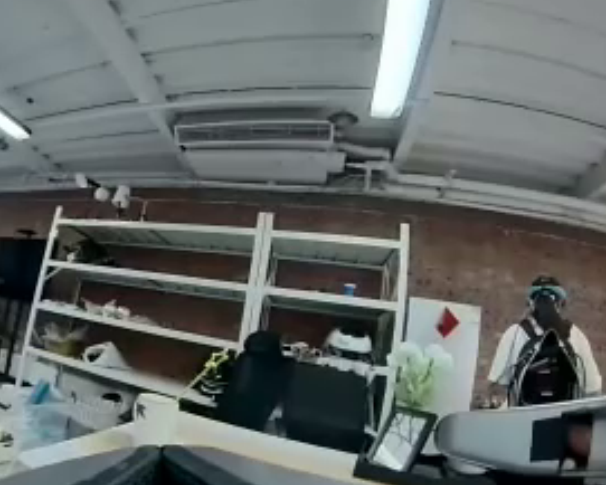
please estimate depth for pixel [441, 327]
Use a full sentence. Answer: The distance from the camera to pixel [441, 327] is 2.32 m.
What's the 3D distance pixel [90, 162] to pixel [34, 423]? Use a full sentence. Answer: The direct distance between pixel [90, 162] and pixel [34, 423] works out to 3.00 m.
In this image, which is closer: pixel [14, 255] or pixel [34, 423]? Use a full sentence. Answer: Comparing pixel [14, 255] with pixel [34, 423], the nearer to the camera is pixel [34, 423].
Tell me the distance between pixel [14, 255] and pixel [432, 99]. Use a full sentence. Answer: The real-world distance between pixel [14, 255] and pixel [432, 99] is approximately 4.08 m.
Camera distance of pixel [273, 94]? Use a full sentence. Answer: Judging by eye, pixel [273, 94] is 2.49 m from the camera.
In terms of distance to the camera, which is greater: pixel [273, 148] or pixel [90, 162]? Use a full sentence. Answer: Comparing pixel [90, 162] and pixel [273, 148], the more distant object is pixel [90, 162].
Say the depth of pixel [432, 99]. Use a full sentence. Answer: Measured from the camera, pixel [432, 99] is 2.52 m away.
